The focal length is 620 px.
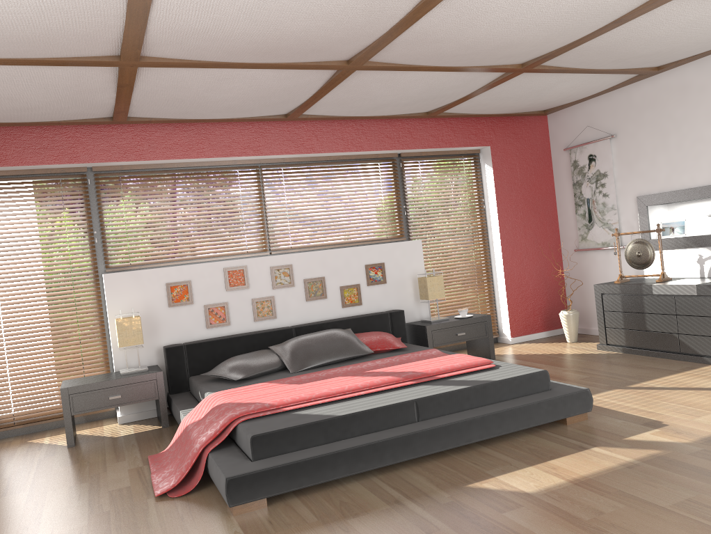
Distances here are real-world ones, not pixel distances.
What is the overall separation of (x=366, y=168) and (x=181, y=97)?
7.56 ft

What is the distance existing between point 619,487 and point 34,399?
4.39 m

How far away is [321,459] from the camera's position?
299cm

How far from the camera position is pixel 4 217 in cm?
493

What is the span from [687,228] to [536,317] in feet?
5.70

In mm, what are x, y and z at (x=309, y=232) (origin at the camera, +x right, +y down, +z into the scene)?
(-439, -335, 5939)

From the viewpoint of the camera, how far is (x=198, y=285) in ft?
17.0

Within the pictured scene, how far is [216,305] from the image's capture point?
206 inches

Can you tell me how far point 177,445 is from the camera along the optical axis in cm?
378

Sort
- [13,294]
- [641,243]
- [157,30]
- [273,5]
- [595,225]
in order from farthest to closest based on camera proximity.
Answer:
1. [595,225]
2. [641,243]
3. [13,294]
4. [157,30]
5. [273,5]

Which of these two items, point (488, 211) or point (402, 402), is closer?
point (402, 402)

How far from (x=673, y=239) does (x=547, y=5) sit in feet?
10.0

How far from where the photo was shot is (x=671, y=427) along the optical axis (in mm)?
3378

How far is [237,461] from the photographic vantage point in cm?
304

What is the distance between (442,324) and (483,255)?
54.3 inches

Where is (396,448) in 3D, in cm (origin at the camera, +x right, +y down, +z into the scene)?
(21, 92, 314)

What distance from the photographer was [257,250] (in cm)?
568

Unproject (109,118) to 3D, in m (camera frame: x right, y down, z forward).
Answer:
(-1.89, -1.14, 4.75)

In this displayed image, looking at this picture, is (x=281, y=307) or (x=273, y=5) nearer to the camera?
(x=273, y=5)

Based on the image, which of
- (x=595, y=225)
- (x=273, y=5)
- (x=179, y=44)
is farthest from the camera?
(x=595, y=225)

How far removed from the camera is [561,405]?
3.56 meters

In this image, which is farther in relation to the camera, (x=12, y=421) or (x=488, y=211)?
(x=488, y=211)

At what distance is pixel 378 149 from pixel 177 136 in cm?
189
